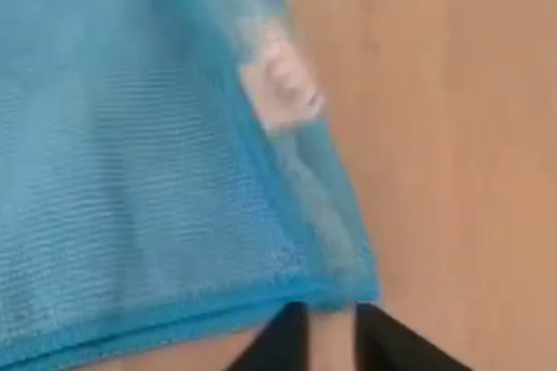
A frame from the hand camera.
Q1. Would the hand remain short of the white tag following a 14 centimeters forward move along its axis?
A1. No

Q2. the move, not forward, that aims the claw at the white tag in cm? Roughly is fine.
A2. 1 centimeter to the left, 5 centimeters up

